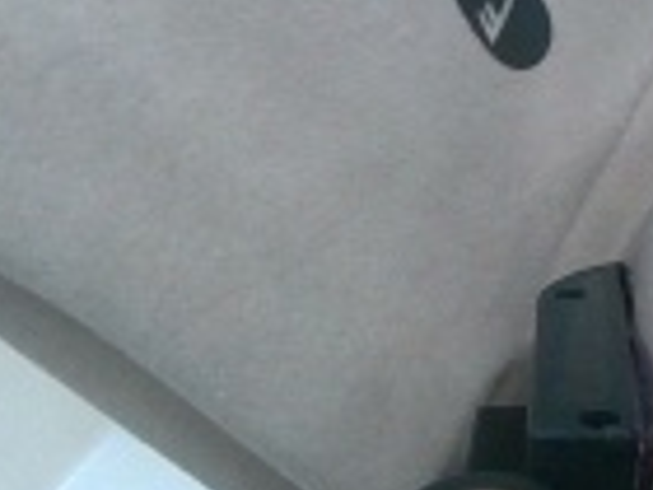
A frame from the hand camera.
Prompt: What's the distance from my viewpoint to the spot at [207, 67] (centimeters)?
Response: 13.0cm

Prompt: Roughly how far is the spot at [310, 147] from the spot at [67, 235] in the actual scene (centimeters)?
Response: 3.0cm

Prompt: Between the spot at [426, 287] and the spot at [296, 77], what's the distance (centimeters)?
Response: 3.2cm

